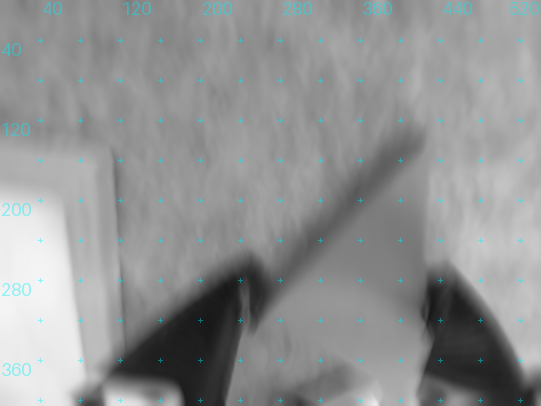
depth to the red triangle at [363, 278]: 0.106 meters
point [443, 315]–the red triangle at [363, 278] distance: 0.022 meters
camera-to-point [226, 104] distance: 0.094 meters
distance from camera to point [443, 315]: 0.095 meters
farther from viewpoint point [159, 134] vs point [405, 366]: Point [405, 366]
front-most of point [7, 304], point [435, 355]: Point [435, 355]
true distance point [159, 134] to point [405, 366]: 0.101 meters
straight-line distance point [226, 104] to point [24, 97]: 0.050 meters
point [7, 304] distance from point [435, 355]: 0.126 meters
